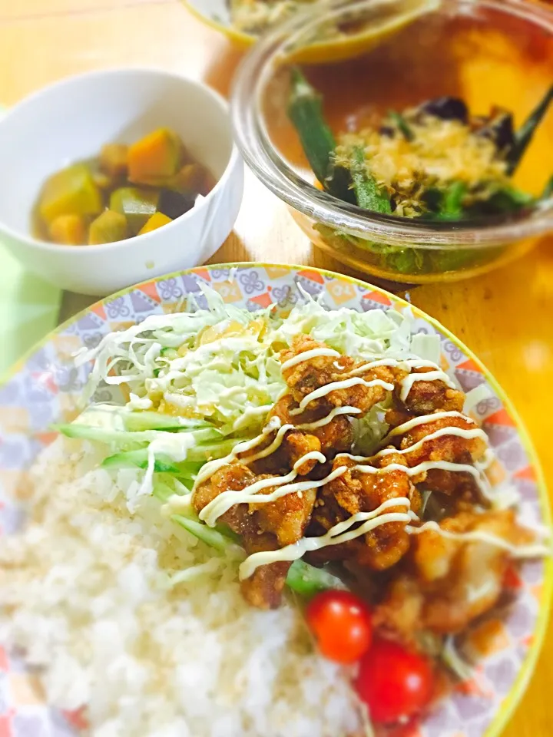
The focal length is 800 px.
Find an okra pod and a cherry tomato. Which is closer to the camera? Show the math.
Okra pod: pixel (311, 125), depth: about 39.1 cm
Cherry tomato: pixel (394, 682), depth: about 25.9 cm
Depths: 25.9 < 39.1
Closer: cherry tomato
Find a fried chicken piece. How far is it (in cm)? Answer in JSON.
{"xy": [449, 576], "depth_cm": 25.9}
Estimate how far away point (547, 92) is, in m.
0.386
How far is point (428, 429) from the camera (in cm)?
29.9
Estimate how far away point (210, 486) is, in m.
0.301
